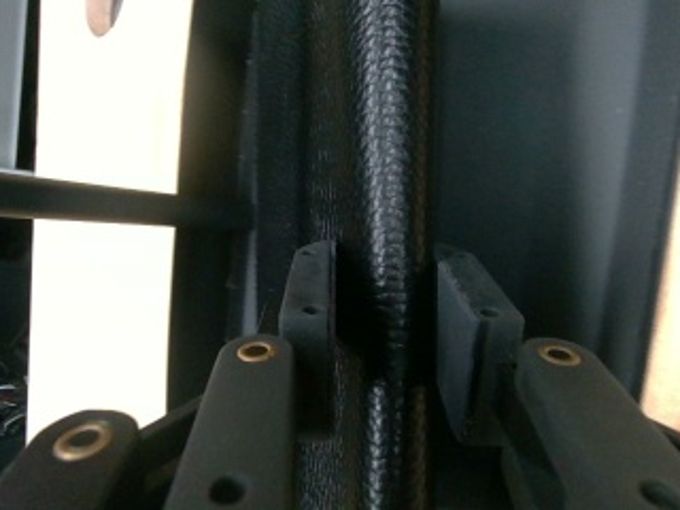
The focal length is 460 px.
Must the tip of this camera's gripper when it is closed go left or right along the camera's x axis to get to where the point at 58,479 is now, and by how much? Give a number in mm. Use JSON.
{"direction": "left", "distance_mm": 40}

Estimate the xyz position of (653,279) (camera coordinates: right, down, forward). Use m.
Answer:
(0.080, 0.006, 0.118)

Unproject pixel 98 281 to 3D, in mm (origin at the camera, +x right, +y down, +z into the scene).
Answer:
(-148, 16, 280)

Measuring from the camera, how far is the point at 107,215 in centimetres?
14.2

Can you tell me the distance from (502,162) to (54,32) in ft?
1.052

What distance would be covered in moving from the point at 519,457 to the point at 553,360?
0.015m

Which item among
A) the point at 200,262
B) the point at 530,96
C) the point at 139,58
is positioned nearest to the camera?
the point at 530,96

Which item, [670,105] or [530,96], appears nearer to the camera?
[670,105]

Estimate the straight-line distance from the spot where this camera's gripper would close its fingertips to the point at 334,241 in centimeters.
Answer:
1.9

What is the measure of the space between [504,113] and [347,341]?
85 millimetres

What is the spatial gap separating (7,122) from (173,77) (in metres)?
1.366

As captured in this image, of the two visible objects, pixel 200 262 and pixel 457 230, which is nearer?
pixel 457 230

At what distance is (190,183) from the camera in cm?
17.6

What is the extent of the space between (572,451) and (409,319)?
0.046 meters

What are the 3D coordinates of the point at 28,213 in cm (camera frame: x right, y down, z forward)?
(-8.6, -1.1, 12.5)

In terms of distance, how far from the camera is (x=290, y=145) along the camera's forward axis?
172mm

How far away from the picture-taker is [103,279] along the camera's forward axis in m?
0.277

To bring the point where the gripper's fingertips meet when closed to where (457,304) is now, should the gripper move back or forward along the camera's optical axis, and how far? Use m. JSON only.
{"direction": "back", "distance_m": 0.030}

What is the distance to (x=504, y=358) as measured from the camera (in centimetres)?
7.6

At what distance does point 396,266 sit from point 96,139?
9.95 inches

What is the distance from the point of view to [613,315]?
0.122 metres

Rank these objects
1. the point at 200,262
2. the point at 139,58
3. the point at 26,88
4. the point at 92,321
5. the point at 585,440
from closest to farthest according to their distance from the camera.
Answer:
1. the point at 585,440
2. the point at 200,262
3. the point at 139,58
4. the point at 92,321
5. the point at 26,88

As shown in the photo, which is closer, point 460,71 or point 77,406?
point 460,71

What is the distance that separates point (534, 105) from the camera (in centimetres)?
13.4

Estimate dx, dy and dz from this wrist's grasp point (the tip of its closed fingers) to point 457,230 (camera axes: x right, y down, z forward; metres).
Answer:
(0.030, -0.016, 0.038)

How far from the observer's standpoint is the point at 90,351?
0.287 m

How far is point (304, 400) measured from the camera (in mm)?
78
